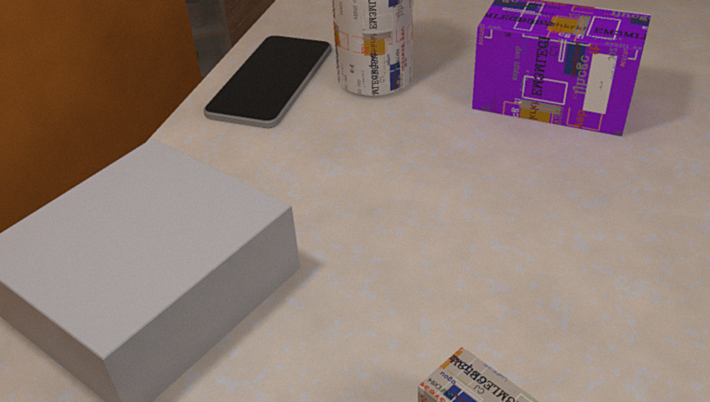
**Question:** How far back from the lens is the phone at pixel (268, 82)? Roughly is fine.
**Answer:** 0.70m

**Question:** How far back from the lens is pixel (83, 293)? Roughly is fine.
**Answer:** 0.42m

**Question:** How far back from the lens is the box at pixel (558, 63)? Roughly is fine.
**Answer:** 0.60m

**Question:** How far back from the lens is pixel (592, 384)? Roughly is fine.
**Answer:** 0.43m

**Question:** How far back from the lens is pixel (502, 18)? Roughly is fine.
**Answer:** 0.61m

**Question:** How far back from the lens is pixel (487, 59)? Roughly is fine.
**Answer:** 0.62m

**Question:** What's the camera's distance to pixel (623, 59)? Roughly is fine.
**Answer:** 0.57m

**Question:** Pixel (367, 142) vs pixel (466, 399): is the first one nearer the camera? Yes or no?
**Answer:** No

